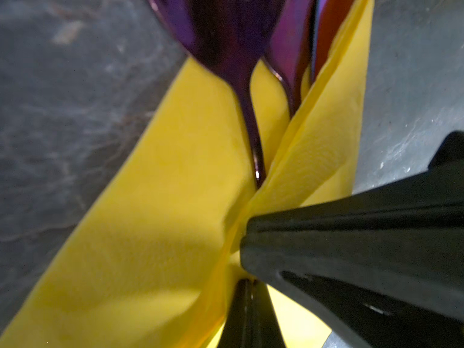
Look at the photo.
Q: How would the gripper need to translate, in its own coordinates, for its tips to touch the purple spoon @ (223, 31) (centimeters)? Use a full sentence.
A: The hand-frame displacement from the fingertips to the purple spoon @ (223, 31) is 0.7 cm left, 9.6 cm up and 0.5 cm forward.
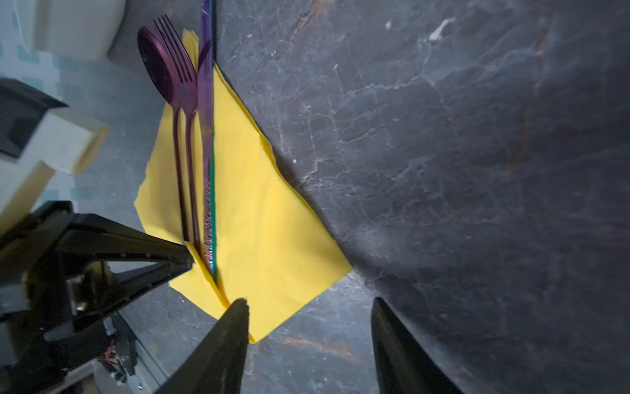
Q: How would the gripper need to translate, in its own coordinates, for its tips to touch the bright yellow thin paper napkin @ (269, 218) (centimeters)? Use a full sentence.
A: The hand-frame displacement from the fingertips to the bright yellow thin paper napkin @ (269, 218) is 2.3 cm left, 1.1 cm up and 5.3 cm forward.
